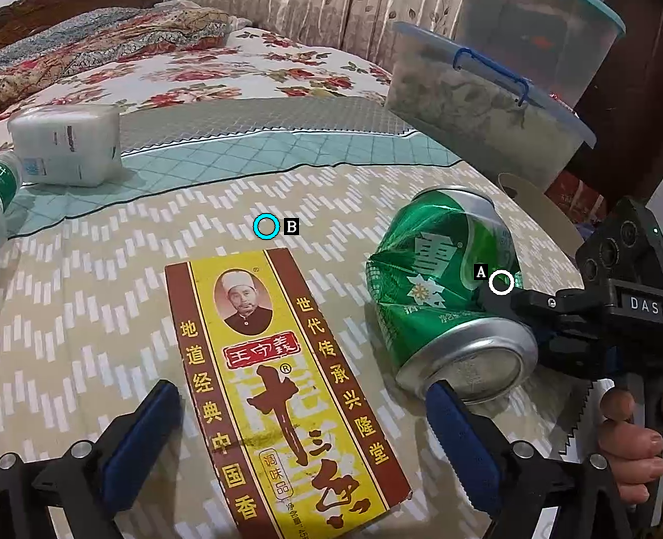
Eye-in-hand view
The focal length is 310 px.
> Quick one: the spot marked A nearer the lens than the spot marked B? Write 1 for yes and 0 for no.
1
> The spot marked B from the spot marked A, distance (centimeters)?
14.2
